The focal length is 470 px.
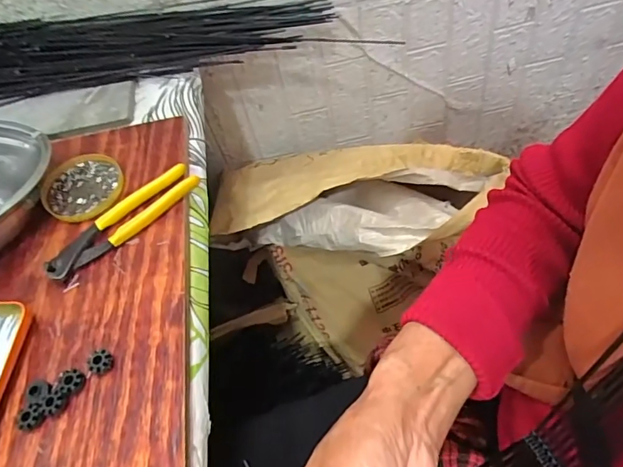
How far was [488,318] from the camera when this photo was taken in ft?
0.99

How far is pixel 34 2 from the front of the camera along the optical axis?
0.66 metres

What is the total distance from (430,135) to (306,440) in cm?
69.3

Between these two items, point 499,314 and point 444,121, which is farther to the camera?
point 444,121

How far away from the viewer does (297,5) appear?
2.181 feet

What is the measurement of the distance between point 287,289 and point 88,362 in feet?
2.12

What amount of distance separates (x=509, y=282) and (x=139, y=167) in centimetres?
41.2

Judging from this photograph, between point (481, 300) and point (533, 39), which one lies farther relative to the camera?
point (533, 39)

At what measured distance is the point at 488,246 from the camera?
0.32 m

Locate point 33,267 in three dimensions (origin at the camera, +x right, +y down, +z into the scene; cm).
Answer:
(-27.6, 3.3, 47.3)

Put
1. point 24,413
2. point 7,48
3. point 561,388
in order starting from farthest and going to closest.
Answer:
point 7,48 → point 24,413 → point 561,388

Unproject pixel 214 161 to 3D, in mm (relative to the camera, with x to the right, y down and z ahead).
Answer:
(-199, -149, 959)

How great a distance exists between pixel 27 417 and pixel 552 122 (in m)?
1.05

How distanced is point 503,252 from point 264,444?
1.129ft

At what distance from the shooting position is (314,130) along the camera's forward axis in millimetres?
933

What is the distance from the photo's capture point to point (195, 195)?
0.52 metres

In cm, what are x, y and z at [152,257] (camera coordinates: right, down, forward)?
(-15.4, 2.3, 45.8)

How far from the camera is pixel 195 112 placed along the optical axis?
0.61 meters

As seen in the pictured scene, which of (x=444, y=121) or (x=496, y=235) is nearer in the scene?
(x=496, y=235)

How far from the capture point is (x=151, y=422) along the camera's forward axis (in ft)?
1.23

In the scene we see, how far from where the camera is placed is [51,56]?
0.65 meters

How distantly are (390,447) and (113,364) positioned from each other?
262 mm

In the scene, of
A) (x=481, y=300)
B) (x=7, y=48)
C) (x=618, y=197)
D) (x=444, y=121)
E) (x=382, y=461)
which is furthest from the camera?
(x=444, y=121)
